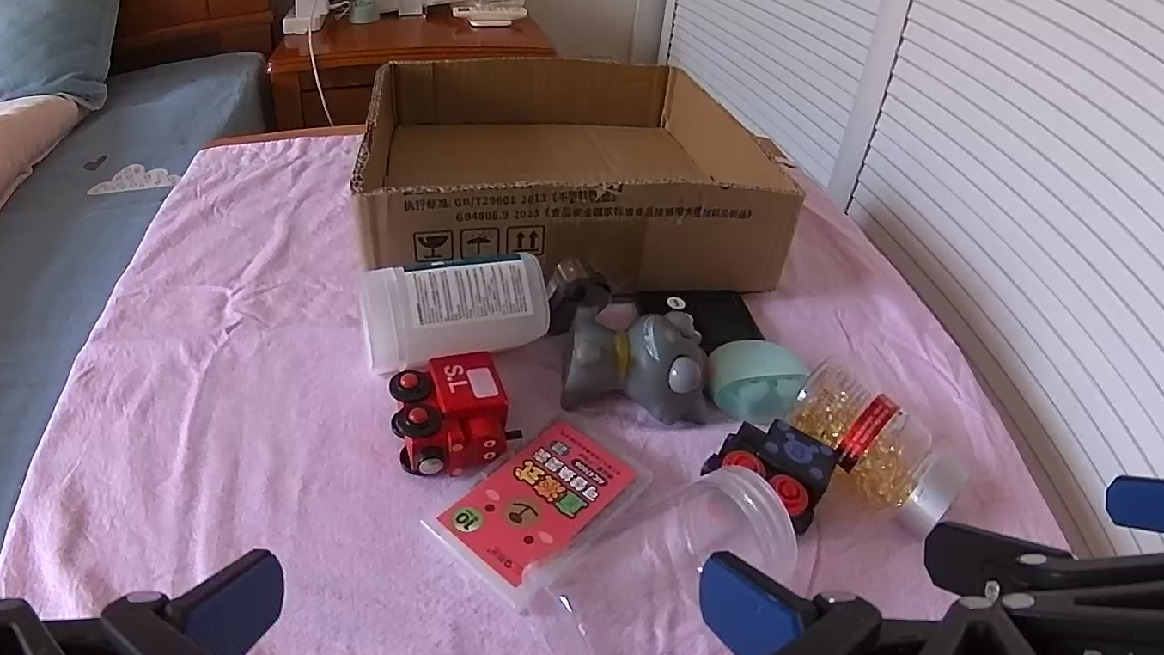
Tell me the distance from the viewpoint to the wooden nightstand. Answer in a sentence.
The distance from the camera to the wooden nightstand is 93.0 centimeters.
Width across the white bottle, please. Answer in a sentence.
The width of the white bottle is 4.2 centimeters.
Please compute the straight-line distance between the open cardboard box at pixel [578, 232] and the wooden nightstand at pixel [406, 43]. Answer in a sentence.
The real-world distance between the open cardboard box and the wooden nightstand is approximately 80.5 centimeters.
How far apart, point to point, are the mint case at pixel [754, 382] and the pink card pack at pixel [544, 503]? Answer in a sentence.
A string stretched from the mint case to the pink card pack would measure 12.5 centimeters.
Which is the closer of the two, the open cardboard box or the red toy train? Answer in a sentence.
In the comparison between the open cardboard box and the red toy train, the closer to the camera is the red toy train.
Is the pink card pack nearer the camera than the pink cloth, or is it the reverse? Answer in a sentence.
Of the pink card pack and the pink cloth, the one in front from the camera's view is the pink card pack.
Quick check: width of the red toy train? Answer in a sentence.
For the red toy train, the width is 5.1 centimeters.
